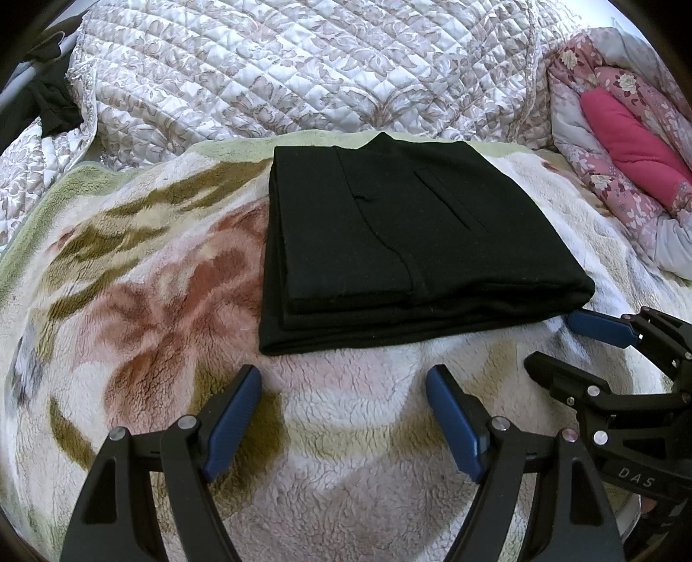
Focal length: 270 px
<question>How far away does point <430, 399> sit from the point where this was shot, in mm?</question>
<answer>104 mm</answer>
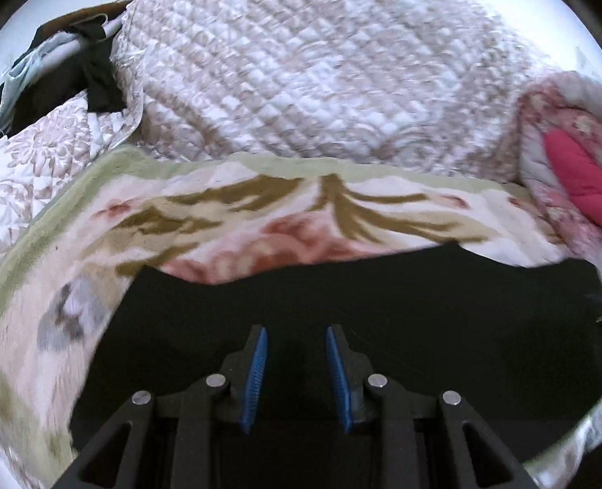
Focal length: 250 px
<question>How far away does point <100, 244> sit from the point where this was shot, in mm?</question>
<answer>192 mm</answer>
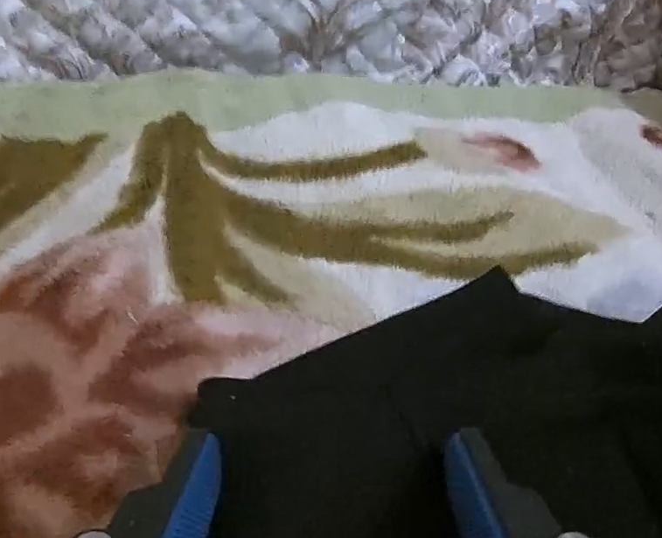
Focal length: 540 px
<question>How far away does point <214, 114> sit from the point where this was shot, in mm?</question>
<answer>313 mm</answer>
